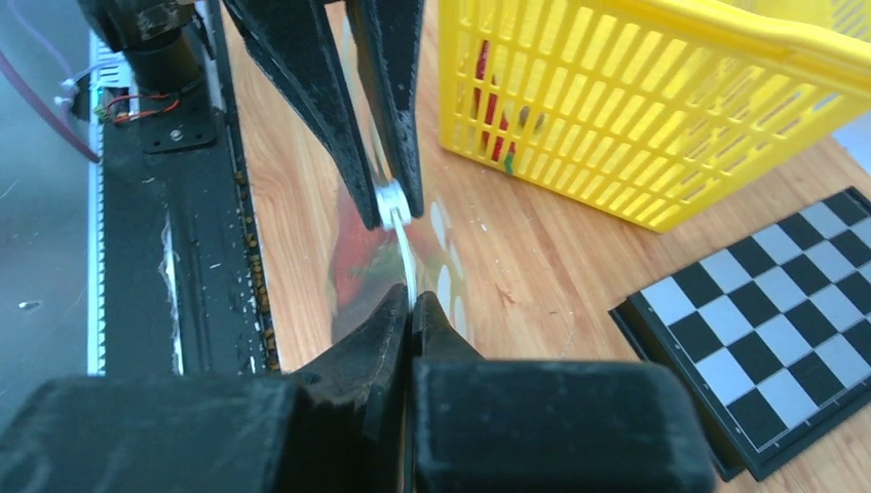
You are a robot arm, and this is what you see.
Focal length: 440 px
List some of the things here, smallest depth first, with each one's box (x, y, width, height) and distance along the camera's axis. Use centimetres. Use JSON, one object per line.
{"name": "yellow plastic basket", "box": [440, 0, 431, 232], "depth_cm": 32.5}
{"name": "black and white checkerboard", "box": [612, 189, 259, 291], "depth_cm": 37.2}

